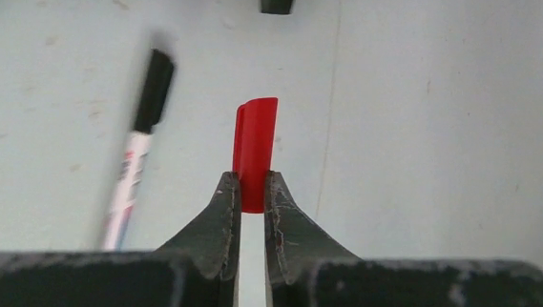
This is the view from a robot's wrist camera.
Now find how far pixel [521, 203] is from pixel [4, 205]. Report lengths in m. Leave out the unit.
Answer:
0.323
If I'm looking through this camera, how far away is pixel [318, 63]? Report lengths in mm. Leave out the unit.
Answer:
234
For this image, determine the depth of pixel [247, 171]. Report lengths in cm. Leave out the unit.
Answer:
13.1
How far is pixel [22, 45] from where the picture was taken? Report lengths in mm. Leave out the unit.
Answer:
187
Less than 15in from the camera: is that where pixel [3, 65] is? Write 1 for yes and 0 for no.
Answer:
1
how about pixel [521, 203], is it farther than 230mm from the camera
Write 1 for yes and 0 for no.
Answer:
1
